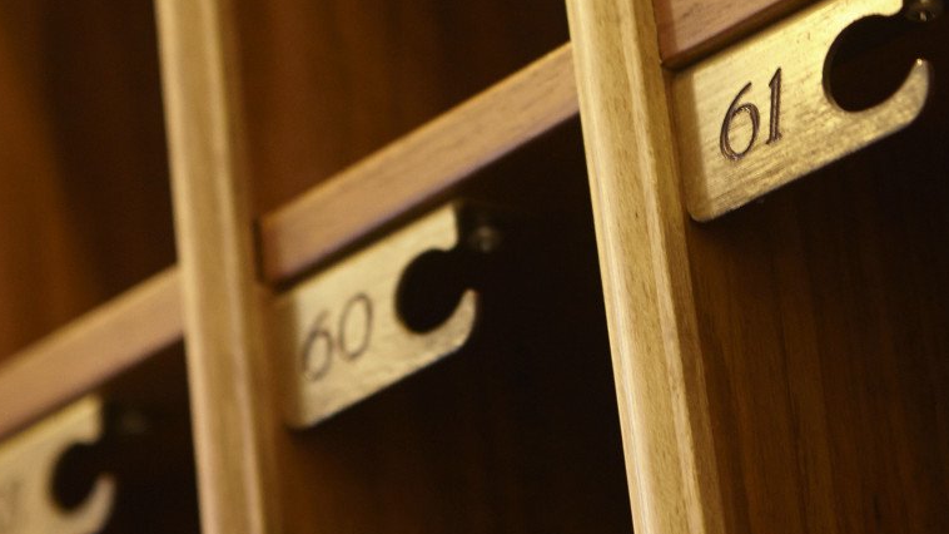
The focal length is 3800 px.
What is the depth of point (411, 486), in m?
0.679
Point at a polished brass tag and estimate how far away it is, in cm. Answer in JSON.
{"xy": [369, 317], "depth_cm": 65.7}
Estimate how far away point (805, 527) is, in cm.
59.3
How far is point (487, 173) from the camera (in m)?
0.643
